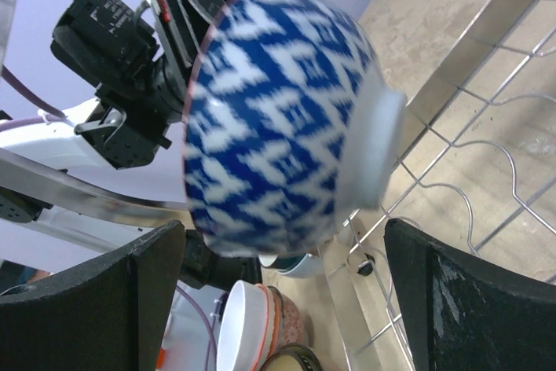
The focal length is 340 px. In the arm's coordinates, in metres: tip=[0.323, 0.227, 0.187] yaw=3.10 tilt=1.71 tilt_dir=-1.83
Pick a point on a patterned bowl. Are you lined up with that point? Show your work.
Patterned bowl: at (292, 116)
Where the gripper would land if it went straight down: (526, 336)
Error right in the image ≈ 0.052 m (measured in the arm's xy plane; from this camera angle, the point appears left of the landing spot)
Error up in the image ≈ -0.021 m (measured in the arm's xy plane; from this camera angle, the point appears above the landing spot)
Image right, in the arm's axes = (cos(yaw), sin(yaw)) = (cos(3.10), sin(3.10)) = (-0.999, 0.042)
Image up, in the arm's axes = (-sin(yaw), cos(yaw)) = (-0.042, -0.999)
Move = error right × image right + error up × image up = 0.052 × (-0.999, 0.042) + (-0.021) × (-0.042, -0.999) = (-0.051, 0.023) m
Goal = tip + move = (0.323, 0.227) + (-0.051, 0.023) = (0.272, 0.250) m
Distance to move = √((-0.051)² + 0.023²) = 0.056 m
Lined up (within 0.02 m)? 0.056 ≥ 0.02, so no
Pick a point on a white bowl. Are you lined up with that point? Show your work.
White bowl: at (246, 310)
Where the gripper would land if it went straight down: (526, 336)
Error right in the image ≈ -0.195 m
Error up in the image ≈ 0.094 m
Image right, in the arm's axes = (cos(yaw), sin(yaw)) = (cos(3.10), sin(3.10)) = (-0.999, 0.042)
Image up, in the arm's axes = (-sin(yaw), cos(yaw)) = (-0.042, -0.999)
Move = error right × image right + error up × image up = -0.195 × (-0.999, 0.042) + 0.094 × (-0.042, -0.999) = (0.191, -0.102) m
Goal = tip + move = (0.323, 0.227) + (0.191, -0.102) = (0.514, 0.125) m
Distance to move = √(0.191² + (-0.102)²) = 0.217 m
Lined up (within 0.02 m)? 0.217 ≥ 0.02, so no
